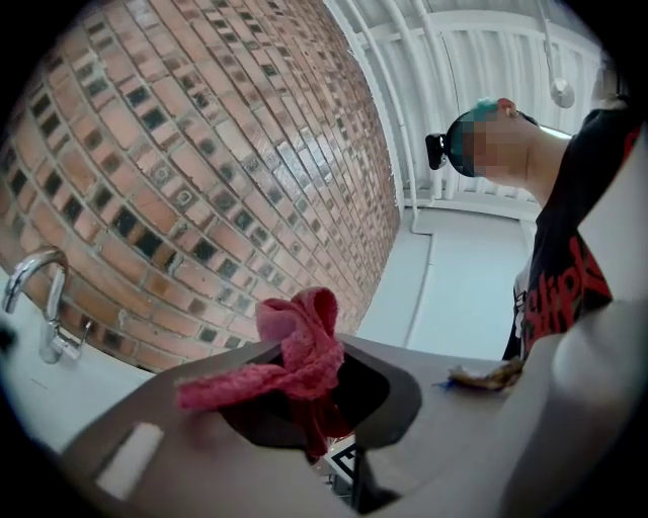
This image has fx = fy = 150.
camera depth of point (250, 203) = 38 centimeters
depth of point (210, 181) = 29 centimeters
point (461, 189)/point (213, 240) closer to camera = point (213, 240)
